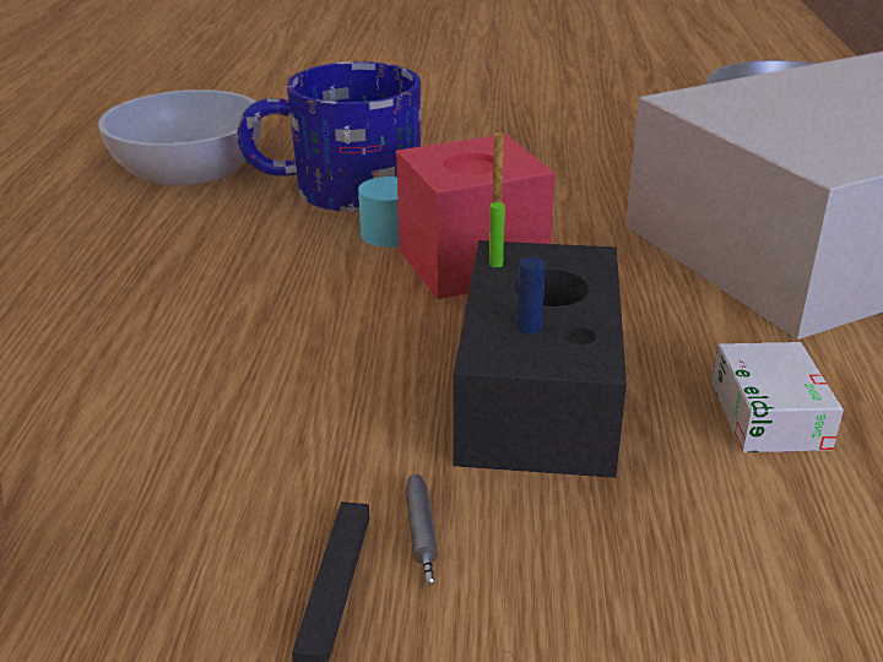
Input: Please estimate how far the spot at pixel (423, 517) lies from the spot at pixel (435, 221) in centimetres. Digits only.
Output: 18.2
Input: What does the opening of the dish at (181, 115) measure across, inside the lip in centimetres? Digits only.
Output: 10.1
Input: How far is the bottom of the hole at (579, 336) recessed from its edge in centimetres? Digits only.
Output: 0.4
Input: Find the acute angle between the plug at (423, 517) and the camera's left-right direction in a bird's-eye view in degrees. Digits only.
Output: 83
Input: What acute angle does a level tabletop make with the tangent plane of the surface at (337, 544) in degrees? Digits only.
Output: 0
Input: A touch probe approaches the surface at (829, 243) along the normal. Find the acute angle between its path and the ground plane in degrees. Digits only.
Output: 0
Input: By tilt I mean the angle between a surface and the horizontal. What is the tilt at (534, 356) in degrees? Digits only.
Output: 0
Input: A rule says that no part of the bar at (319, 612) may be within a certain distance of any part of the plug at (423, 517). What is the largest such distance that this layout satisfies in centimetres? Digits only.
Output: 1.5
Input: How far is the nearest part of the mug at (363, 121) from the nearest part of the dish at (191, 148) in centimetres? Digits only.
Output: 1.8
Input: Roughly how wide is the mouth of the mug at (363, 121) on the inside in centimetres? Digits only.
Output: 7.6
